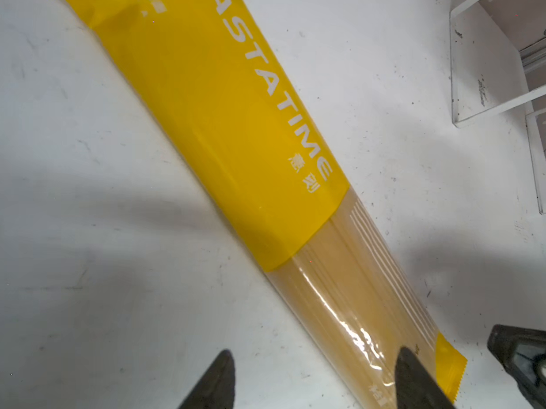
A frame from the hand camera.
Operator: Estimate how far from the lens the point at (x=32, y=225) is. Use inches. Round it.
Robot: 5 inches
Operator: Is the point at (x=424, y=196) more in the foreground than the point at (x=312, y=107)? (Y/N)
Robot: N
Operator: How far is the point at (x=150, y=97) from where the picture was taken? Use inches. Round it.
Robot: 6 inches
